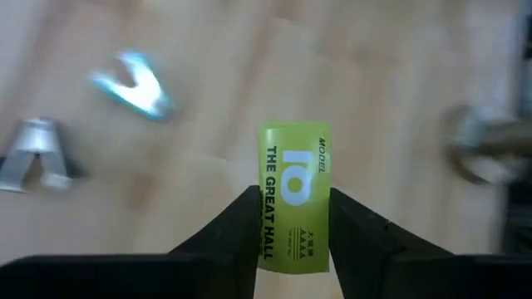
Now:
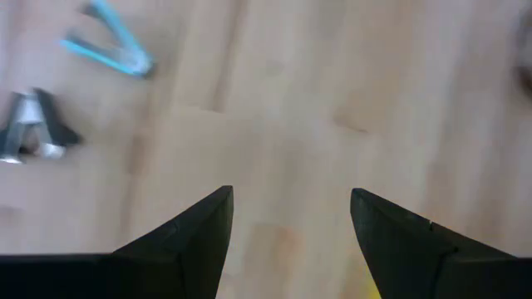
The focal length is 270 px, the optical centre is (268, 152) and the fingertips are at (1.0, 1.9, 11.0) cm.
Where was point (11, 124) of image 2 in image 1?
[10, 151]
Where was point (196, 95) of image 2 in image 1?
[208, 142]
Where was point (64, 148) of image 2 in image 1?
[71, 180]
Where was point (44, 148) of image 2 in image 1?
[49, 178]
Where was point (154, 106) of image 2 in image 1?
[166, 149]
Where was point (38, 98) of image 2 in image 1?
[50, 129]
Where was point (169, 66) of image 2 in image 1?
[187, 112]
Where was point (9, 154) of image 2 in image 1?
[7, 182]
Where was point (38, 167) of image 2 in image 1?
[38, 197]
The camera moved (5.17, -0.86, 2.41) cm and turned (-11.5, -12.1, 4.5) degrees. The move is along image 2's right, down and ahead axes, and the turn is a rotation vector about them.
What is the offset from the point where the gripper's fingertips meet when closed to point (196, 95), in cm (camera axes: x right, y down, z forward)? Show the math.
Same point in image 1: (208, 142)
Lens distortion: small
With the camera's turn undone = (208, 142) rotated by (11.5, 12.1, -4.5) degrees = (263, 90)
Parallax in x = 263 - 196 = 67 px
Pixels from centre = 263 - 268 = -5 px
Depth = (focal length · move right - pixels from centre · move ahead) / parallax = (270 · 5.17 - (-5) · 2.41) / 67 = (1395.9 - (-12.05)) / 67 = 1407.95 / 67 = 21.0 cm
Right of the camera = (x - centre x) · depth / focal length = (196 - 268) · 21.0 / 270 = -5.6 cm
Down from the camera = (y - centre y) · depth / focal length = (95 - 152) · 21.0 / 270 = -4.4 cm
From the fingertips = (right, down, depth) - fingertips = (-5.6, -4.4, 21.0) - (1.0, 1.9, 11.0) = (-6.6, -6.3, 10.0) cm
If I closed now, would that point be between the fingertips? no
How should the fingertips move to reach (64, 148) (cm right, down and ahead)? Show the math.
Same point in image 1: (71, 180)
Lens distortion: small
With the camera's turn undone = (71, 180) rotated by (11.5, 12.1, -4.5) degrees = (149, 137)
Parallax in x = 149 - 64 = 85 px
Pixels from centre = 149 - 268 = -119 px
Depth = (focal length · move right - pixels from centre · move ahead) / parallax = (270 · 5.17 - (-119) · 2.41) / 85 = (1395.9 - (-286.79)) / 85 = 1682.69 / 85 = 19.8 cm
Right of the camera ≈ -15.1 cm
Down from the camera ≈ -0.3 cm
From the fingertips = (right, down, depth) - fingertips = (-15.1, -0.3, 19.8) - (1.0, 1.9, 11.0) = (-16.1, -2.2, 8.8) cm
If I closed now, would that point be between the fingertips? no
